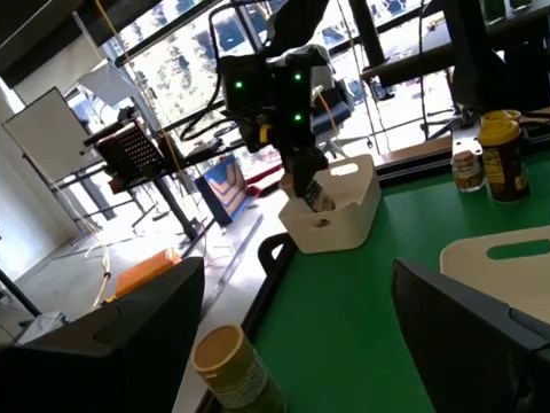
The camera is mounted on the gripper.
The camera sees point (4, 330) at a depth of 3.1 m.
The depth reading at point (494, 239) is 0.4 m.
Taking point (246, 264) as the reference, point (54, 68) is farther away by 1.2 m.
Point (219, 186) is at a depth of 3.4 m.
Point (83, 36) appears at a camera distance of 3.6 m.
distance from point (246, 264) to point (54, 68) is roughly 3.0 m
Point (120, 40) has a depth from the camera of 3.5 m.
